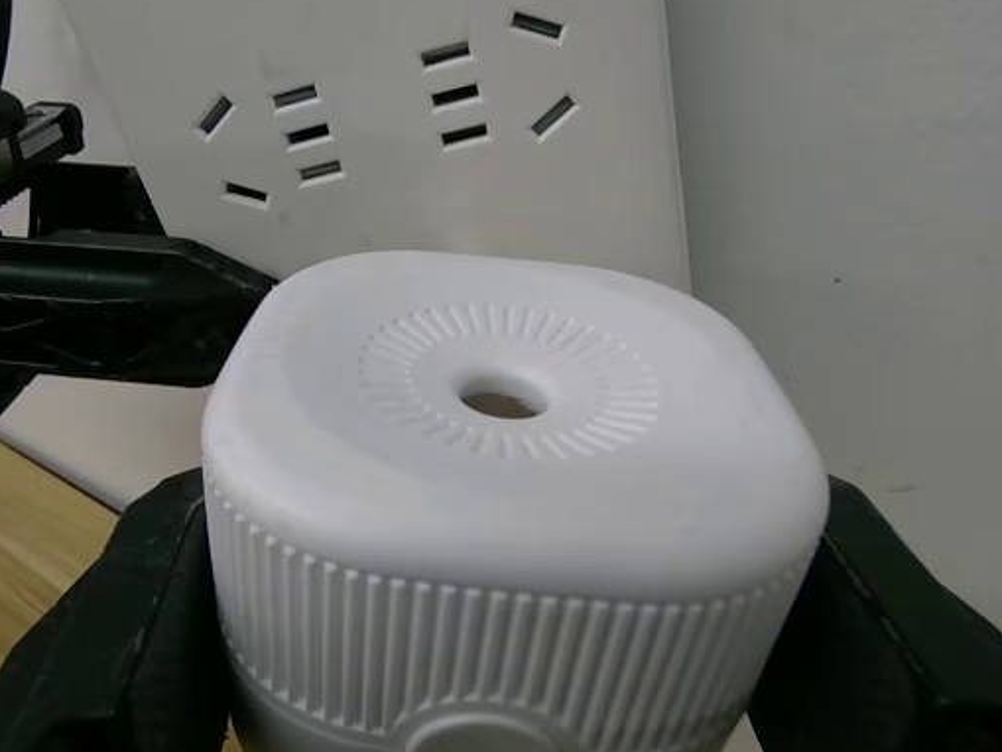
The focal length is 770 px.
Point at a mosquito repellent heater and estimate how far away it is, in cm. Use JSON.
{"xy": [510, 544], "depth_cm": 5.8}
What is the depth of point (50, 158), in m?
0.17
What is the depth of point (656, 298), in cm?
9.6
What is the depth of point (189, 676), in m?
0.07
